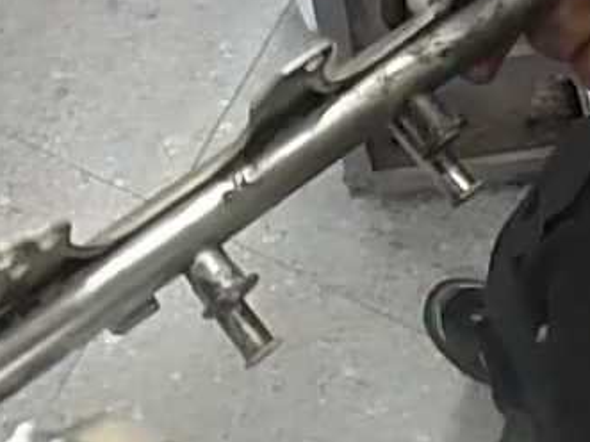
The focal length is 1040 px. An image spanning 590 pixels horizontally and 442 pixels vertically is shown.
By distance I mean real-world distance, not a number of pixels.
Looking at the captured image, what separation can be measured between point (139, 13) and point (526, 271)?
1132 mm

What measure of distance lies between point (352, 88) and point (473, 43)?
0.048 m

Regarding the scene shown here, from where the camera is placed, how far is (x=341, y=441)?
143.8 cm

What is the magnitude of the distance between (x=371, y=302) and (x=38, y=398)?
48.7 centimetres

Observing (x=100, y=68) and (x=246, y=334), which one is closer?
(x=246, y=334)

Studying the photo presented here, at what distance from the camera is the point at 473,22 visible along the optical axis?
1.139 ft

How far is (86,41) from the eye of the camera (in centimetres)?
168.6

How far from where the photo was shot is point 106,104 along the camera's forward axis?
161.5cm

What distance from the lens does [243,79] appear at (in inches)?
63.25

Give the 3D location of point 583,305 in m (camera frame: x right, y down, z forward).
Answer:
(0.154, 0.045, 0.551)

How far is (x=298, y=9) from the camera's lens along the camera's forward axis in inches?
64.11

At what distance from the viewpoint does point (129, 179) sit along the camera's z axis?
61.74 inches

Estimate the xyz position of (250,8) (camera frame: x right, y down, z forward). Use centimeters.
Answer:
(-7.2, -34.5, 167.1)

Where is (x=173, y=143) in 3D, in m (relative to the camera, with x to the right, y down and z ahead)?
(-0.182, -0.118, 1.582)

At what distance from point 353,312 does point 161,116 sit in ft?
1.372

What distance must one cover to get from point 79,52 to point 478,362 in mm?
797

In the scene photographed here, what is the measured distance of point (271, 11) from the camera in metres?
1.660

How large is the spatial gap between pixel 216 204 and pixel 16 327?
2.68 inches

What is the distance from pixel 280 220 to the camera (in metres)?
1.594
